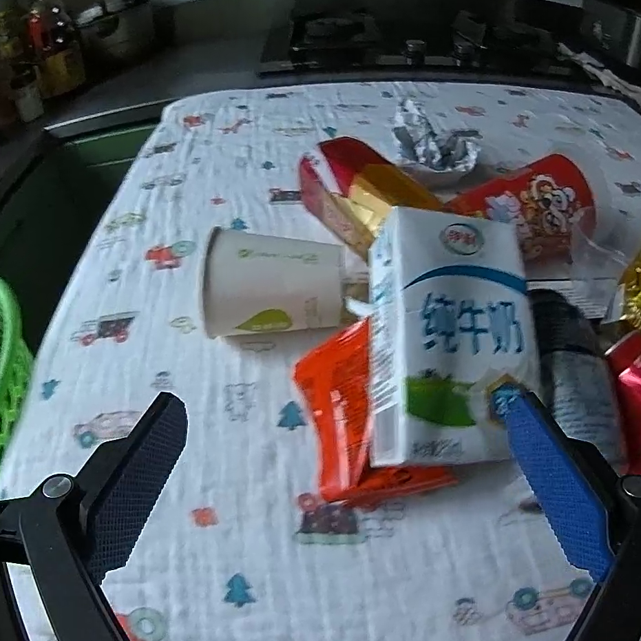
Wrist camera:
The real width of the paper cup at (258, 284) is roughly 6 cm.
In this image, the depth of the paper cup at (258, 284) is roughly 24 cm.
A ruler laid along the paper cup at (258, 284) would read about 8 cm.
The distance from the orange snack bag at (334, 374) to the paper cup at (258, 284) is 7 cm.
